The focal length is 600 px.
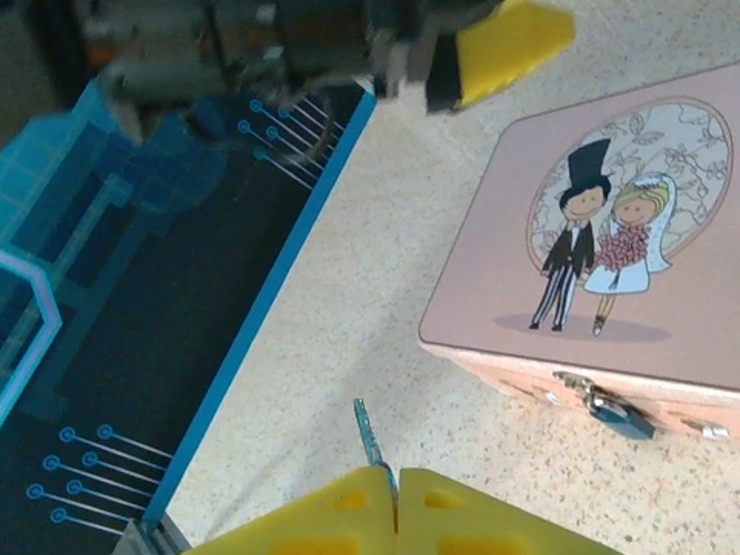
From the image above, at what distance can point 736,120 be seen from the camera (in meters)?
0.281

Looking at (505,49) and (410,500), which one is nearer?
(410,500)

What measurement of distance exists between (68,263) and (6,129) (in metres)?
0.589

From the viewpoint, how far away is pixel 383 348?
560 millimetres

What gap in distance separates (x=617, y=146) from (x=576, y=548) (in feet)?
1.017

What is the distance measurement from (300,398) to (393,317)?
5.48 inches

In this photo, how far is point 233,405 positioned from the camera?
0.740 meters

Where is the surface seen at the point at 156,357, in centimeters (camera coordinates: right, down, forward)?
(-28.4, 10.7, 80.8)

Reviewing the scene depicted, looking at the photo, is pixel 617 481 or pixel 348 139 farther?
pixel 348 139

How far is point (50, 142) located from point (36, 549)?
0.494m

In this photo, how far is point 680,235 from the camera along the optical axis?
274 mm

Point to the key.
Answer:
[368,437]

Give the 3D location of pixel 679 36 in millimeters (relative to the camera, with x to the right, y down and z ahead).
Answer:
(246, -192, 467)

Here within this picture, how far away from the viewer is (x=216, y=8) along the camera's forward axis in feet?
0.689

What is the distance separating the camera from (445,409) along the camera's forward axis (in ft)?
1.505

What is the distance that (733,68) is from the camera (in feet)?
0.977

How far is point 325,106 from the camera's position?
3.055 feet

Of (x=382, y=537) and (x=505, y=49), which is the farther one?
(x=505, y=49)

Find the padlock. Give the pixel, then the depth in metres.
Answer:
(616, 414), 0.300 metres
